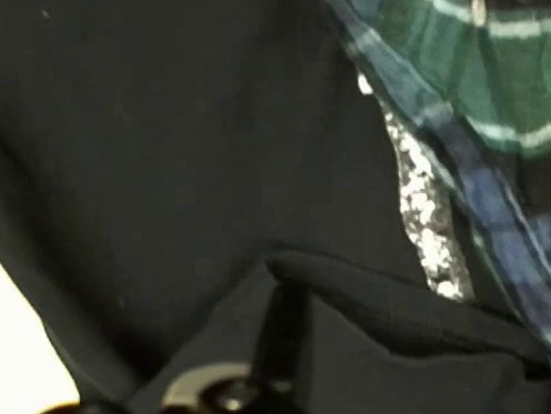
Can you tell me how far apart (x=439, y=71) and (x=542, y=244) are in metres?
0.06

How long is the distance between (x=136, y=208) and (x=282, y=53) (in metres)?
0.08

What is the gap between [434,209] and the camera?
255 mm

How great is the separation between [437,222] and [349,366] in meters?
0.06

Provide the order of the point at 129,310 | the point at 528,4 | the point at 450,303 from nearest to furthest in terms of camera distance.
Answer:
the point at 528,4 → the point at 450,303 → the point at 129,310

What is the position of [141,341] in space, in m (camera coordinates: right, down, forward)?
(-0.048, 0.050, 0.308)

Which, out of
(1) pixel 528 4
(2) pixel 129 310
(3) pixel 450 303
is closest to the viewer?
(1) pixel 528 4

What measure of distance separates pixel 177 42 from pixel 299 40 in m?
0.04

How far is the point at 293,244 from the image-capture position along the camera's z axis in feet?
0.91

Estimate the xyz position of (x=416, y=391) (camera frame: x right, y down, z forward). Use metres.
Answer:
(0.049, 0.064, 0.278)

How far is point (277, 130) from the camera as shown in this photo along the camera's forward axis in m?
0.26

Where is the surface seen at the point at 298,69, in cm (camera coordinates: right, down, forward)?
(0.8, -4.2, 25.1)

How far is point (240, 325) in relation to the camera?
0.28 m

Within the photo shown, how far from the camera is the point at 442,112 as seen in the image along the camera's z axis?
216 millimetres

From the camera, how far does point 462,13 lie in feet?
0.66

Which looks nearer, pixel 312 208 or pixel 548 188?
pixel 548 188

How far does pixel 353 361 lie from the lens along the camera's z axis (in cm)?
28.0

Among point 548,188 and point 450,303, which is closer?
point 548,188

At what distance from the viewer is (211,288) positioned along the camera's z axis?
292 mm

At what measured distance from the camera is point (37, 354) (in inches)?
13.37

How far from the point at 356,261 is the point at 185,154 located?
0.218 ft

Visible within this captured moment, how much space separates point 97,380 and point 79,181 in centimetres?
7.4
